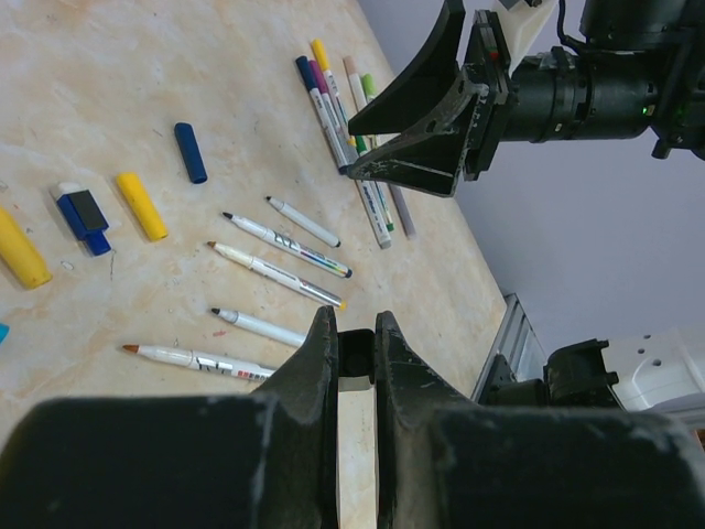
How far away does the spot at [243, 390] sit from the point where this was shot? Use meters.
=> 0.270
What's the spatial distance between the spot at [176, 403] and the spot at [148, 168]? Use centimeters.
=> 27.5
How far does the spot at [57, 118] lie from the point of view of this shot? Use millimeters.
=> 236
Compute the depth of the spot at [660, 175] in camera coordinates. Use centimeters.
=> 64.9
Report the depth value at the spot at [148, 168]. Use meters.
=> 0.272
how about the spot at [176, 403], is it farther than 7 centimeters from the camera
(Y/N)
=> N
